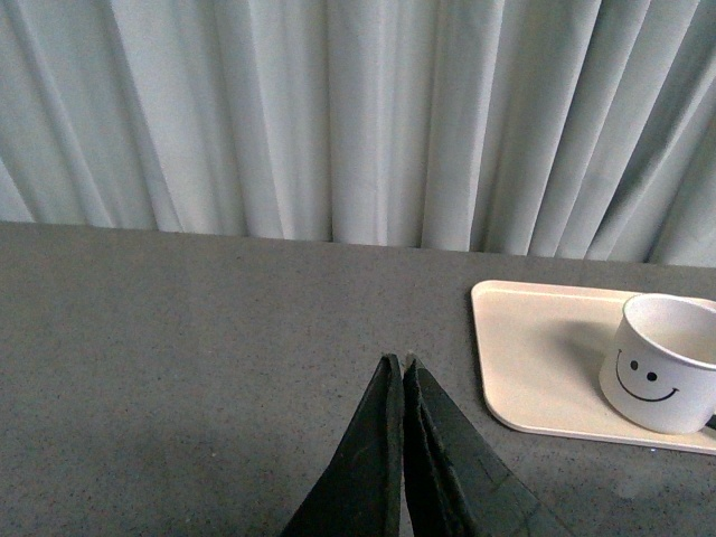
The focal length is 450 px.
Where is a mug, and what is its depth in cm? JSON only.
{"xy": [657, 375], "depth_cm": 34.3}
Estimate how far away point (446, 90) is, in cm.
52.8
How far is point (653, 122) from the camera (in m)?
0.52
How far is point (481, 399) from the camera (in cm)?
40.4
